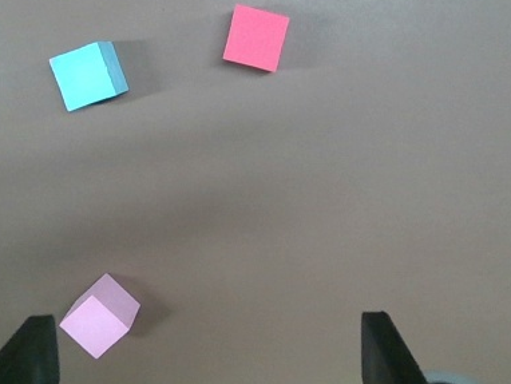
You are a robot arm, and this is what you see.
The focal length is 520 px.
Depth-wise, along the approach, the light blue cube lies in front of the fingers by 41.2 cm.
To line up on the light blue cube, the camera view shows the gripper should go up.
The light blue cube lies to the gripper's left.
